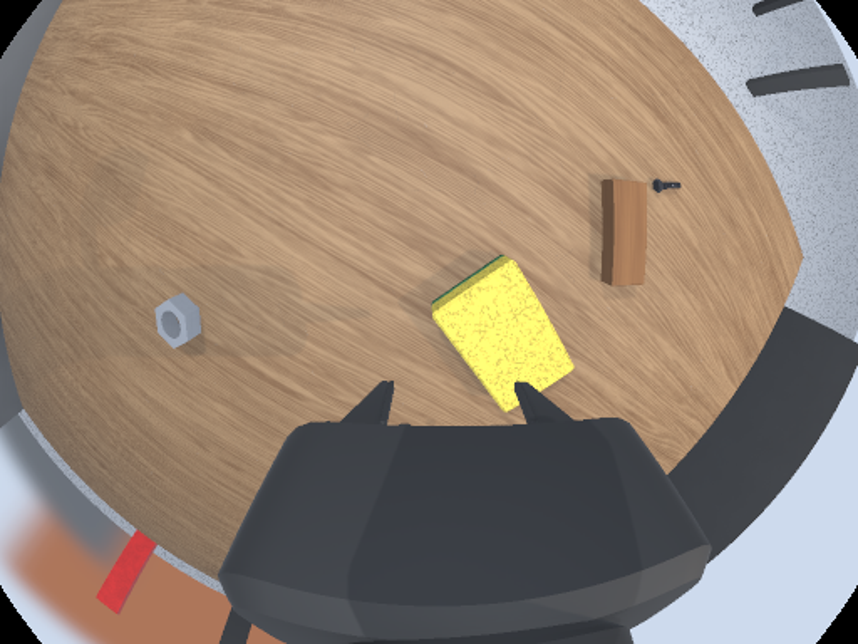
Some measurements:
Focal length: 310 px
How far to the side of the end effector does the bolt lie?
A. 16.9cm to the left
B. 16.9cm to the right
B.
Ignoring left-right and up-down, how far ahead of the fingers along the gripper's axis is the bolt?
A. 5.5cm
B. 3.3cm
C. 9.0cm
C.
What's the range from the camera to the sponge at (501, 331)?
A. 11.4cm
B. 19.4cm
B.
Suppose you drive the end effector forward by 20cm. Would you still come up short of the block at (624, 232)?
A. Yes
B. No
B.
distance from camera to the nut?
A. 20.8cm
B. 42.5cm
A.
For alignment with the block at (624, 232), how should the TCP move across and up or down in its own frame?
A. 12.3cm to the right and 6.7cm down
B. 12.3cm to the right and 6.7cm up
C. 12.3cm to the left and 6.7cm up
D. 12.3cm to the left and 6.7cm down
B.
State the lateral offset of the sponge at (501, 331) with respect to the gripper tips.
A. 3.4cm to the right
B. 3.4cm to the left
A.
Which horizontal and vertical shift centers the end effector on the point at (639, 81)?
A. 15.3cm to the left and 19.6cm up
B. 15.3cm to the left and 19.6cm down
C. 15.3cm to the right and 19.6cm down
D. 15.3cm to the right and 19.6cm up
D.
